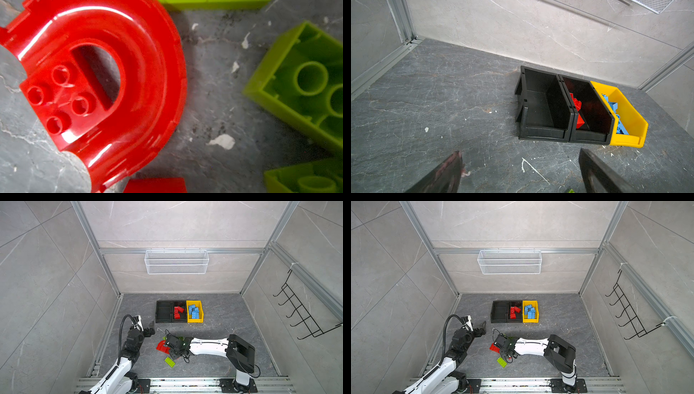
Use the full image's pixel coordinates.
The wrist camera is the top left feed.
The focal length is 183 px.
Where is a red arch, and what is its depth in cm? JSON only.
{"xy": [154, 79], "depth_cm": 9.3}
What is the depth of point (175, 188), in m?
0.094
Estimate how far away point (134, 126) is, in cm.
9.8
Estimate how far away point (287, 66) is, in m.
0.084
